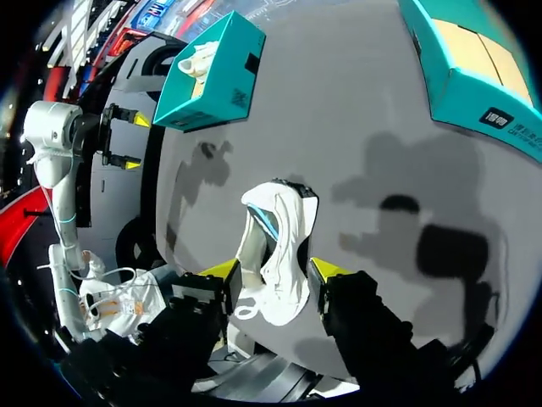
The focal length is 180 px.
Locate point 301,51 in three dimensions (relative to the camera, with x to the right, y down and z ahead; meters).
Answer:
(0.062, -0.339, 0.321)

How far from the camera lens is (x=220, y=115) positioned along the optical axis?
1.355 feet

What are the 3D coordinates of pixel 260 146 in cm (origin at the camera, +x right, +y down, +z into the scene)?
(-3.2, -10.9, 38.8)

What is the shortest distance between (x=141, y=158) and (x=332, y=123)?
2.577 m

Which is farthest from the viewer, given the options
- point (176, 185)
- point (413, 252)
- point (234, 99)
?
point (176, 185)

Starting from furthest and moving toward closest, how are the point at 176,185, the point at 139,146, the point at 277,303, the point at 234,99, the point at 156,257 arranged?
the point at 156,257 > the point at 139,146 > the point at 176,185 > the point at 234,99 > the point at 277,303

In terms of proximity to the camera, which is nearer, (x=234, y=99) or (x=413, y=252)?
(x=413, y=252)

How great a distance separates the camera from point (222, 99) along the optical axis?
1.108ft

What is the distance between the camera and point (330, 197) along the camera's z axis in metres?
0.298

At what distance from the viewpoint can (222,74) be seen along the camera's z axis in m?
0.317

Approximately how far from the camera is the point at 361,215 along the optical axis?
0.875ft

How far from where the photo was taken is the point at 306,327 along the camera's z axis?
0.314 m

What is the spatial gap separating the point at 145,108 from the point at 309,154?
8.607 feet

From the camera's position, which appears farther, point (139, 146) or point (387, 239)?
point (139, 146)

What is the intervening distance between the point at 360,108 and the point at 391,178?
130mm

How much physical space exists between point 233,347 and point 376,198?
1.175m

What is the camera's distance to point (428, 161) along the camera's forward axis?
0.198 metres

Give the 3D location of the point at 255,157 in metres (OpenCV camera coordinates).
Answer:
(-0.044, -0.085, 0.397)

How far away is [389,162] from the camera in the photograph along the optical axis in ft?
0.783

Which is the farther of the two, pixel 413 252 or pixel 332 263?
pixel 332 263

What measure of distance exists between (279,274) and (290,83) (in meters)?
0.376

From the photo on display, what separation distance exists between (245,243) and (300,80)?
34.2 centimetres

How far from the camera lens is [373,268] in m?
0.249
